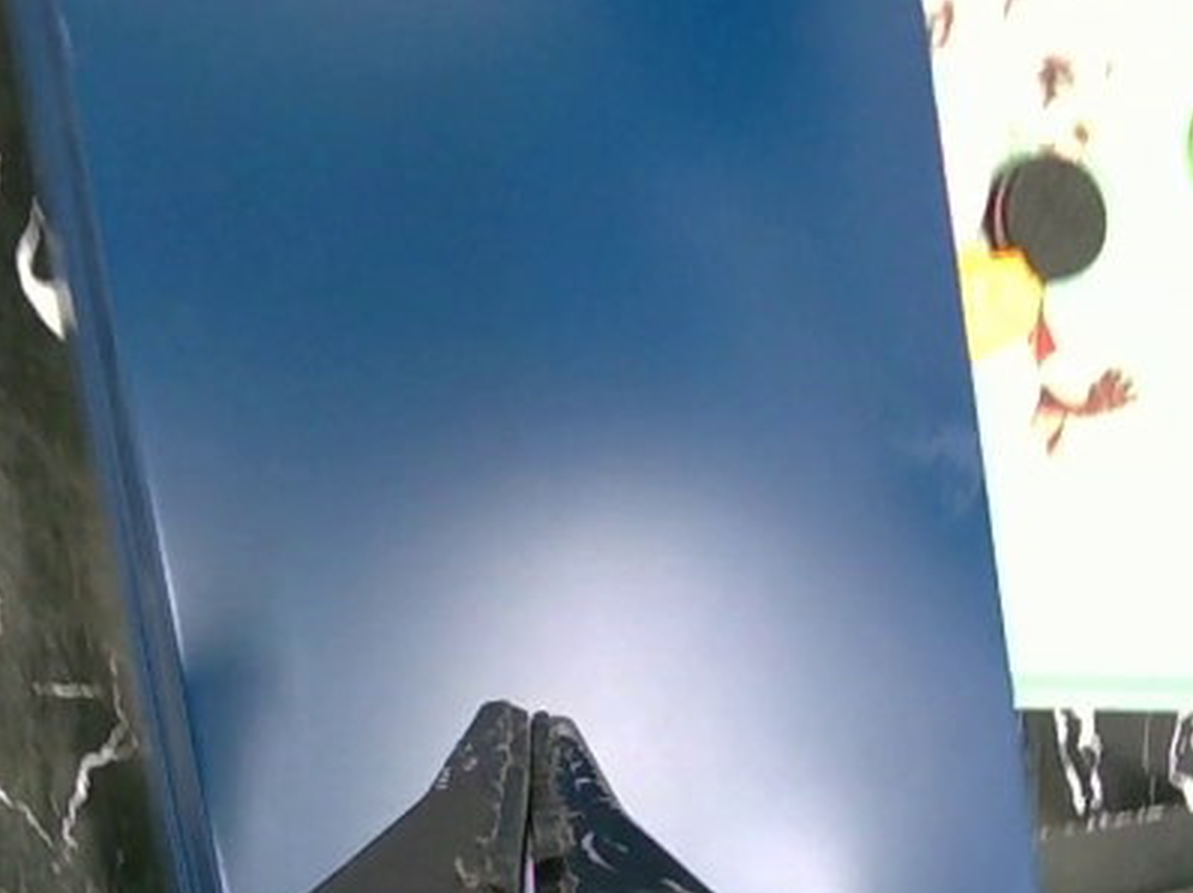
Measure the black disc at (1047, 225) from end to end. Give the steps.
Real size: about 4.4 cm
Edges: (1047, 154), (1047, 280)
Size in the image = 280 - 154 = 126 px
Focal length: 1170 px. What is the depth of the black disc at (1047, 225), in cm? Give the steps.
Depth = focal length * real size / size in the image = 1170 * 4.4 / 126 = 40.9 cm
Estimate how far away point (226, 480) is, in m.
0.219
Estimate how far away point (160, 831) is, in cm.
30.1
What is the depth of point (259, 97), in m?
0.220
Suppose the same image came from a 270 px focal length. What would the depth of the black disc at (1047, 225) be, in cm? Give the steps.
Depth = focal length * real size / size in the image = 270 * 4.4 / 126 = 9.4 cm
